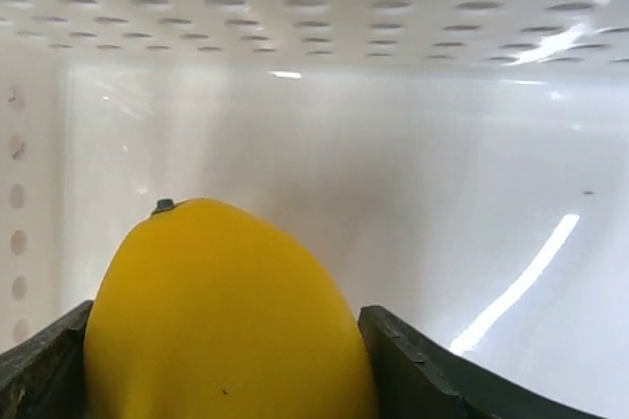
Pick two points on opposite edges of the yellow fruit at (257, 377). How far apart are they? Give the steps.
Actual span ≈ 6.0 cm
Endpoints: (89, 400), (369, 363)
Span in pixels = √((369 - 89)² + (400 - 363)²) = 282 px
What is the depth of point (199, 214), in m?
0.121
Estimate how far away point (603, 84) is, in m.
0.149
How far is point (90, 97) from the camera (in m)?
0.179
